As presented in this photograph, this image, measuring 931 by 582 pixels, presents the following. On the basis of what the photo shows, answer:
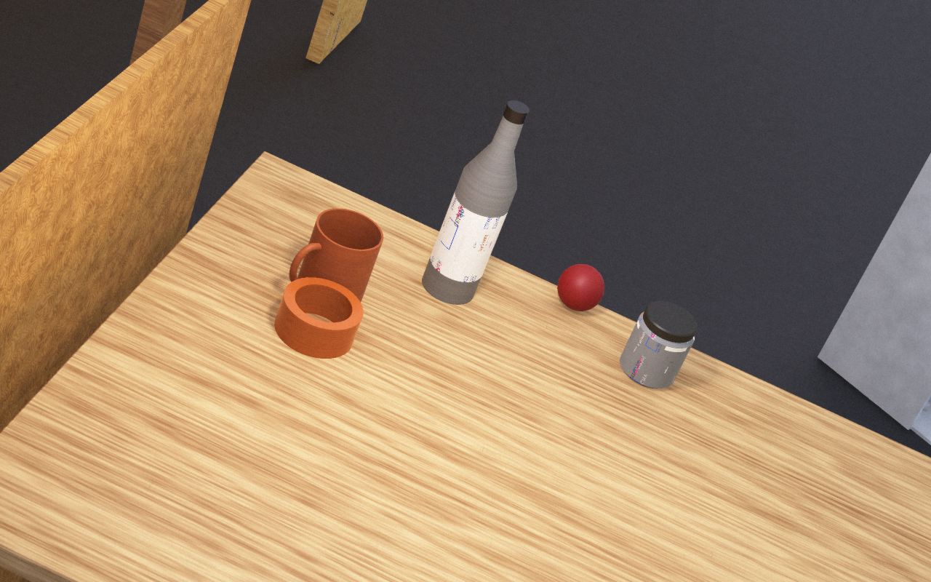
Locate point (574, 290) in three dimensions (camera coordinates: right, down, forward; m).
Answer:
(0.152, -0.001, 2.472)

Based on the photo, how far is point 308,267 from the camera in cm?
232.2

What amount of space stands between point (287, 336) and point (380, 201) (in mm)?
1875

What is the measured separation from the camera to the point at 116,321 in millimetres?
2177

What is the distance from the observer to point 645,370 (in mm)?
2400

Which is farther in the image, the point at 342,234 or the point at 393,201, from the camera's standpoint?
the point at 393,201

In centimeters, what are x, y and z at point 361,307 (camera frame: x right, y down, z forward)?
(-13.3, 2.1, 227.8)

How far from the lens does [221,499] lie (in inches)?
78.37

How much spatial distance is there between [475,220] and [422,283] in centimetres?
14.5

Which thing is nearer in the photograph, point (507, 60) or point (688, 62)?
point (507, 60)

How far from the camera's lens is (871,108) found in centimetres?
537.0

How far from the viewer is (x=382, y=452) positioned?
2142mm

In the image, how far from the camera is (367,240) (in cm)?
236.0

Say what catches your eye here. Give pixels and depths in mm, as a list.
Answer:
- jar (658, 345): 2375 mm
- bottle (476, 214): 2347 mm

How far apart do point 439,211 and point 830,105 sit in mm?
1664

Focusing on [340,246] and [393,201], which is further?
[393,201]

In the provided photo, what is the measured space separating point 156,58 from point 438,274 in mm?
484

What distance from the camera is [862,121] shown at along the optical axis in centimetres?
527.2
